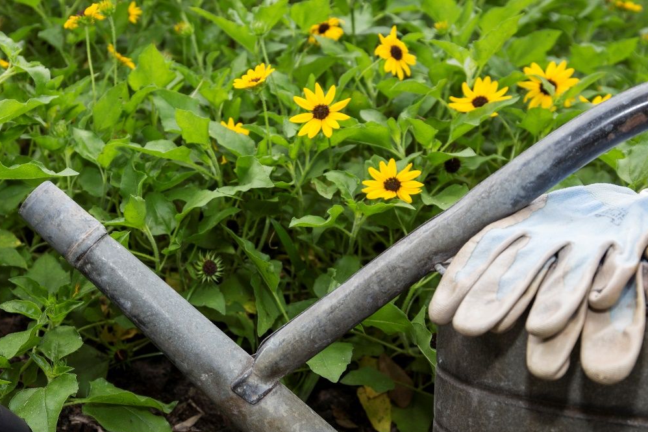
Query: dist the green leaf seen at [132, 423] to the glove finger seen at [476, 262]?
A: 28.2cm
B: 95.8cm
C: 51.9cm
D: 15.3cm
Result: A
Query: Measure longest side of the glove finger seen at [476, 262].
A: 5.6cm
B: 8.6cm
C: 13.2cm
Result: B
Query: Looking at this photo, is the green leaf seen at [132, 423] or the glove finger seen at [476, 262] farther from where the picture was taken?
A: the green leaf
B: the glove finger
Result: A
